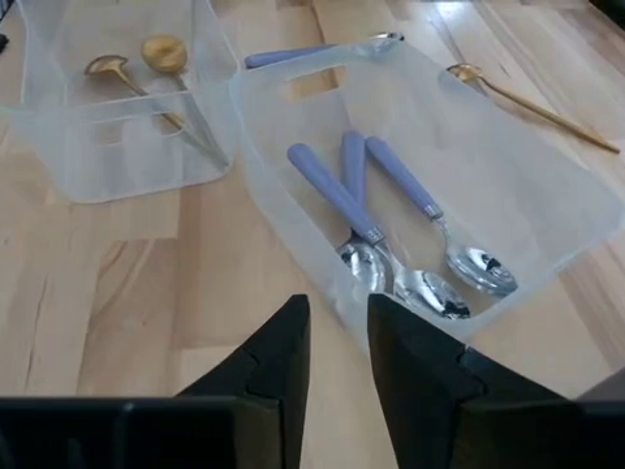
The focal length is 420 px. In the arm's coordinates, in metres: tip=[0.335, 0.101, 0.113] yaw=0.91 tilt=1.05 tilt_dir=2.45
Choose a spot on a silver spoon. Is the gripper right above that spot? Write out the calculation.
Silver spoon: pixel (421, 288)
Where the gripper would land: (311, 443)
Error right in the picture ≈ 0.066 m
Error up in the picture ≈ 0.083 m
Picture right, in the arm's axes = (cos(yaw), sin(yaw)) = (cos(0.91), sin(0.91)) = (0.614, 0.790)
Picture up, in the arm's axes = (-sin(yaw), cos(yaw)) = (-0.790, 0.614)
Move = error right × picture right + error up × picture up = 0.066 × (0.614, 0.790) + 0.083 × (-0.790, 0.614) = (-0.025, 0.103) m
New position = tip + move = (0.335, 0.101) + (-0.025, 0.103) = (0.310, 0.204) m
Length of the move = √((-0.025)² + 0.103²) = 0.106 m
Lined up (within 0.02 m)? 0.106 ≥ 0.02, so no
